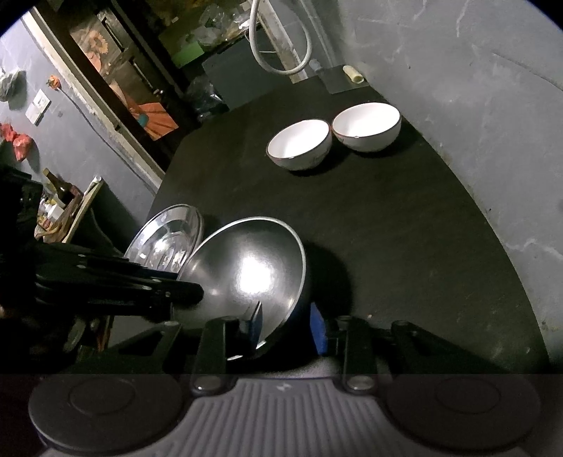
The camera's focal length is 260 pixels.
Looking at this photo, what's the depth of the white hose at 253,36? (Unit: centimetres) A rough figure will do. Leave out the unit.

54

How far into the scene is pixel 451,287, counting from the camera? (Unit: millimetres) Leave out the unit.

160

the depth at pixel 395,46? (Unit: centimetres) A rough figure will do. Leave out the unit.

21

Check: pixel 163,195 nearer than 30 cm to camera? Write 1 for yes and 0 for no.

0

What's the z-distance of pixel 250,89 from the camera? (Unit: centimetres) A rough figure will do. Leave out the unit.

108

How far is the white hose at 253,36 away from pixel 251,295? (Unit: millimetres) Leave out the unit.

695

